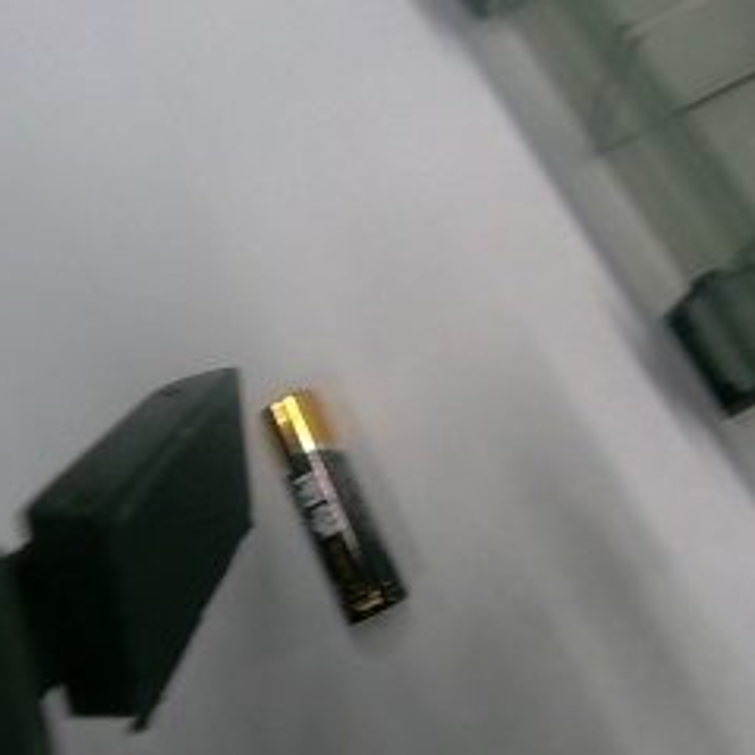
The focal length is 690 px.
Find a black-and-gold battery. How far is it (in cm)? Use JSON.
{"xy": [344, 536], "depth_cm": 14.1}
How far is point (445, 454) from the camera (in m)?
0.155
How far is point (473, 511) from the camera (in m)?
0.152
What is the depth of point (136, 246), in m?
0.169
